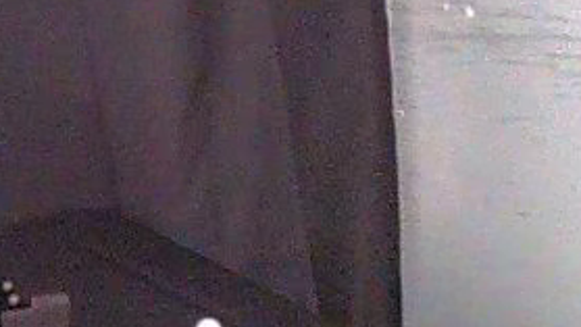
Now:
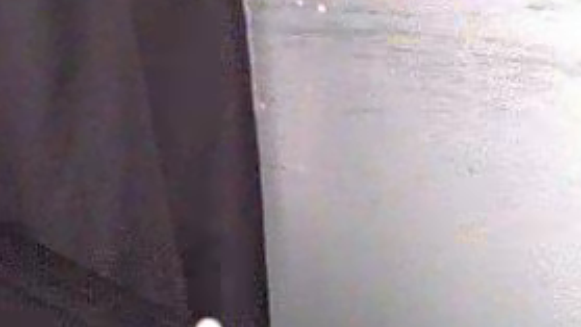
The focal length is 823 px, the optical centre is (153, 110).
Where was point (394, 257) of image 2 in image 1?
[543, 272]
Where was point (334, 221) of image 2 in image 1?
[476, 233]
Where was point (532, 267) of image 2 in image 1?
out of view
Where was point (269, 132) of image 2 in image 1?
[408, 139]
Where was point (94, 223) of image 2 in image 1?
[226, 226]
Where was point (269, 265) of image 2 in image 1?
[403, 276]
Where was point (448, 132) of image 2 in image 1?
out of view
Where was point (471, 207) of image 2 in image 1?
out of view
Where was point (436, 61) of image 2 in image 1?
out of view
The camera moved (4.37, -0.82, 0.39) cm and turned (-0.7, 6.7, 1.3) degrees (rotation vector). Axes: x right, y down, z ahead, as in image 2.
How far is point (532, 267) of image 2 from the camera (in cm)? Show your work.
Match in image 1: out of view, so can't triangulate
Depth by eye ≈ 71.4 cm
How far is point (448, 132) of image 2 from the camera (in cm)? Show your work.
Match in image 1: out of view, so can't triangulate
Depth by eye ≈ 74.4 cm
